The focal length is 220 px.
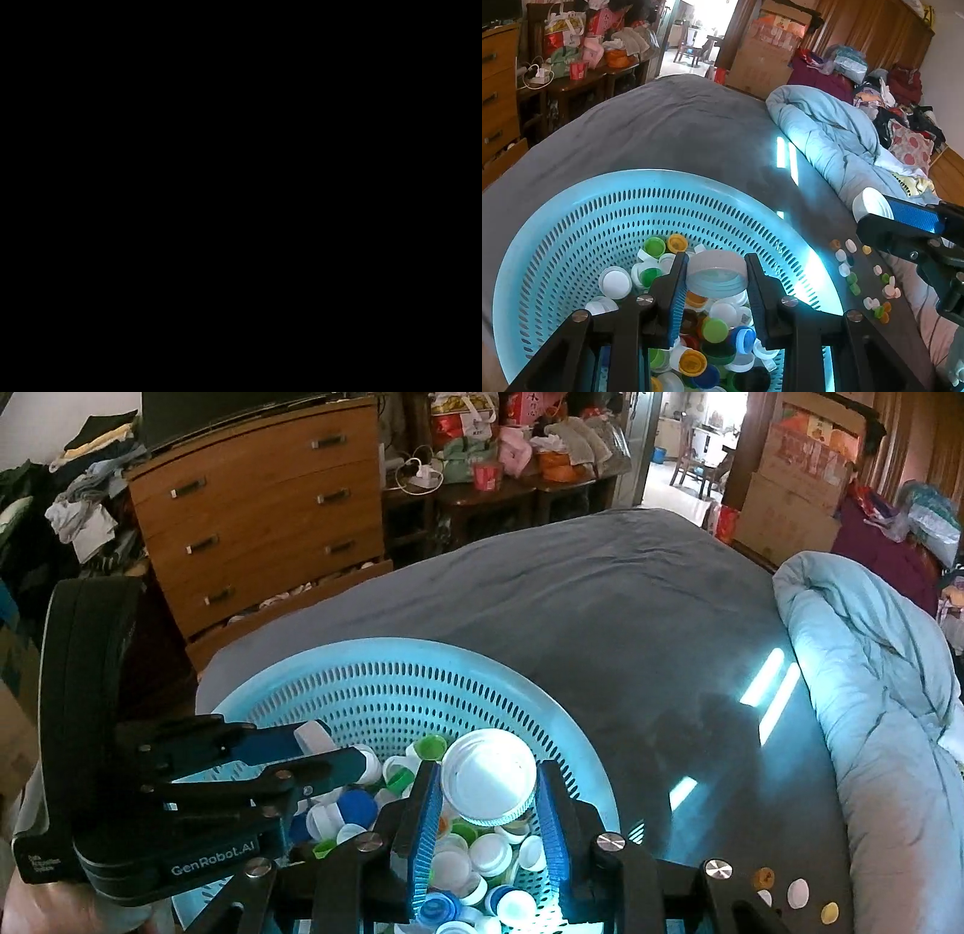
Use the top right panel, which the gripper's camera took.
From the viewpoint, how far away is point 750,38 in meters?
1.340

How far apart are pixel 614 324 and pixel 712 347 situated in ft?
0.582

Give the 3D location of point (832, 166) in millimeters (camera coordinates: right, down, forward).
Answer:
(393, -108, 714)

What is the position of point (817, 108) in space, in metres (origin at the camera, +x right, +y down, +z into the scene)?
(0.440, -0.403, 0.891)

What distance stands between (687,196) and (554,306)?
219 millimetres

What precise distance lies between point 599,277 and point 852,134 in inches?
44.77

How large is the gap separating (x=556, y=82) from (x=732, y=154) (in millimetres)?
1087

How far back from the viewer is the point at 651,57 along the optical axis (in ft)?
5.126

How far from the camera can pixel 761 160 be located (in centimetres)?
64.6

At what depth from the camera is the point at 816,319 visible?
0.212ft

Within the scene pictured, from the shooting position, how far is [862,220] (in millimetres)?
103

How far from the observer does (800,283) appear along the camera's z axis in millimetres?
252

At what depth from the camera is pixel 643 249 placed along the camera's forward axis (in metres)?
0.272

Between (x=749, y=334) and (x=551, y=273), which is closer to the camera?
(x=551, y=273)

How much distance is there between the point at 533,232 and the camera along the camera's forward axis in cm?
14.3

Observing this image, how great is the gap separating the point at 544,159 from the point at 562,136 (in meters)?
0.095

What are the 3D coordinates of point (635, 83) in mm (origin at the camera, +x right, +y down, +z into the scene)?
(-764, -1007, 1662)

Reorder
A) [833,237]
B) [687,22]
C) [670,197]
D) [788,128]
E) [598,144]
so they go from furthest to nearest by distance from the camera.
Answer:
[687,22], [788,128], [833,237], [598,144], [670,197]

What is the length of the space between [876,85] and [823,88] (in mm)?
585

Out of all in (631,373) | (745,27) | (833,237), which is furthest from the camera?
(745,27)

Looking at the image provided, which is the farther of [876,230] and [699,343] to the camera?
[699,343]

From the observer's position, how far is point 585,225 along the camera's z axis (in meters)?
0.214

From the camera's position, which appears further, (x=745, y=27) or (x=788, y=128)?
(x=745, y=27)
